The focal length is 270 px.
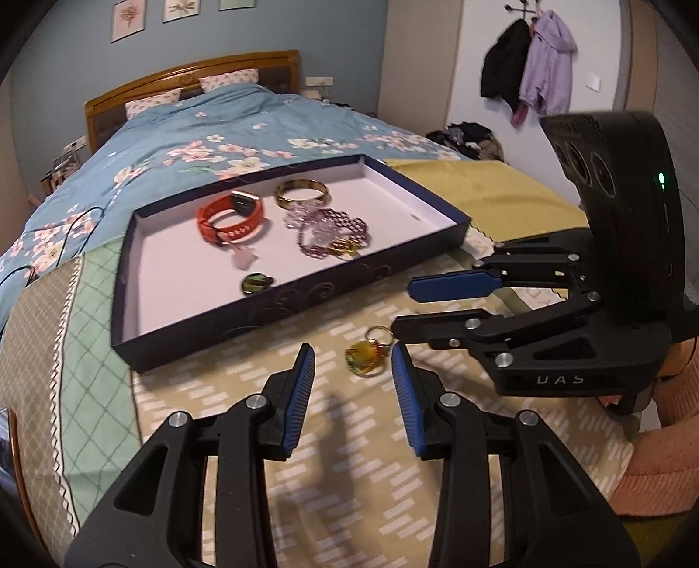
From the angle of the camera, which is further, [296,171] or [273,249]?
[296,171]

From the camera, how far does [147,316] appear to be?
160mm

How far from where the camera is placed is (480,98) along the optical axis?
1.379 metres

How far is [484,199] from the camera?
336mm

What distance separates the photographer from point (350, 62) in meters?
1.869

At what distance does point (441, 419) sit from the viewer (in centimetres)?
7.2

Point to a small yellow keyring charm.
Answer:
(365, 356)

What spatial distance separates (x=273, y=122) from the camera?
3.259 feet

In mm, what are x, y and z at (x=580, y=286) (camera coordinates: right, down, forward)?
(112, 3, 97)

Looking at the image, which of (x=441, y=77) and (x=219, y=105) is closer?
(x=219, y=105)

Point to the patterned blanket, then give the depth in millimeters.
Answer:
(341, 472), 108 millimeters

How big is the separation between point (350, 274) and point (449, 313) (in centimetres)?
7.5

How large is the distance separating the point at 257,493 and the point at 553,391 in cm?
10.2

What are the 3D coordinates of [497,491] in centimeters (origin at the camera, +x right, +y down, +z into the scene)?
(7.8, 11.3, 9.5)

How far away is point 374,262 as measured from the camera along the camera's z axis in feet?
0.614

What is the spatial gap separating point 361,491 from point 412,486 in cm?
2.6

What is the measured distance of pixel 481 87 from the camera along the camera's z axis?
1252 mm

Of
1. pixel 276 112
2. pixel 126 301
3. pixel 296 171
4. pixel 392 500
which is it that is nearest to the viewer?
pixel 392 500

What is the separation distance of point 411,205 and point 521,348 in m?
0.234
